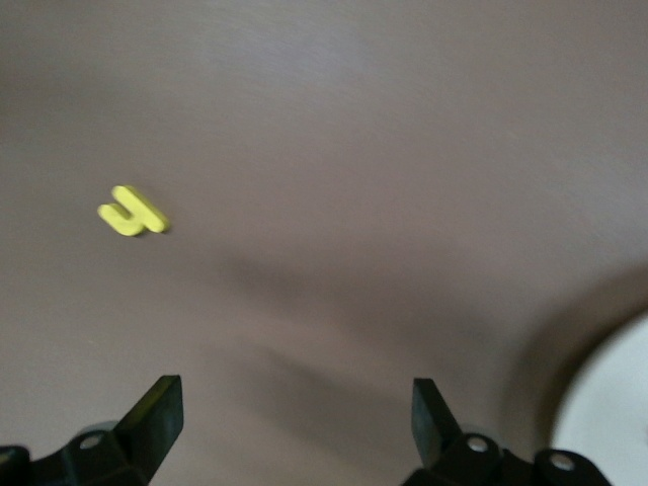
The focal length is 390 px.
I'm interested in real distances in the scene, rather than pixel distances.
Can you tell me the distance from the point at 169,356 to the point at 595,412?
252 millimetres

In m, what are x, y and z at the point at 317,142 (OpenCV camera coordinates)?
(-0.005, -0.055, 0.211)

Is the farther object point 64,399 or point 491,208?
point 64,399

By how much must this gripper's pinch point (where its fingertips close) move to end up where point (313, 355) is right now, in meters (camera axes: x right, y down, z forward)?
(0.003, 0.007, 0.072)

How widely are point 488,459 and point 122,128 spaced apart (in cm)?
23.0

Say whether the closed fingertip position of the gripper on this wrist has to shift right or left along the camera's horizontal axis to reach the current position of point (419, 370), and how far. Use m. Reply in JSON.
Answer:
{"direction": "right", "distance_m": 0.066}

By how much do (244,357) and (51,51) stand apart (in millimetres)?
204

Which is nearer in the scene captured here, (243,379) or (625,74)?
(625,74)

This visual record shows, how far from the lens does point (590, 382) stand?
20.8cm

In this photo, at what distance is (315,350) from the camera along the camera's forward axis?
0.772 feet

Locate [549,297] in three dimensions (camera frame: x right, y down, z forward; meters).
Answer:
(0.124, 0.029, 0.217)

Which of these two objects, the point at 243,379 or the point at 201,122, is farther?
the point at 243,379

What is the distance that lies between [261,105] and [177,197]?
71mm

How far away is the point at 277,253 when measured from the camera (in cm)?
22.5

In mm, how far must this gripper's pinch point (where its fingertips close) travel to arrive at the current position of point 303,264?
78

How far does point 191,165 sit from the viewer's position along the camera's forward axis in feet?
0.717

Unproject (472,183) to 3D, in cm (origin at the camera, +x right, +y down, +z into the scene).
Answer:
(7.8, -3.2, 20.9)

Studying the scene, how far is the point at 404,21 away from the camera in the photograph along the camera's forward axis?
0.196m

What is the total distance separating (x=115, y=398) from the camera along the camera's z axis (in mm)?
253

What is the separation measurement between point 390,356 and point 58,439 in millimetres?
232

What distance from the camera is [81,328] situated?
0.805ft

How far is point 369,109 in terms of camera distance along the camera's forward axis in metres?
0.205

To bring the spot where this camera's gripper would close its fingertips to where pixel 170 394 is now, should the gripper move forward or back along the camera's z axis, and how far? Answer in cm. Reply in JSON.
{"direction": "back", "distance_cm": 2.5}

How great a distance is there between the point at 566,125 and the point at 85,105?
259 millimetres

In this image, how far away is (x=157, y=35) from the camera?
207mm
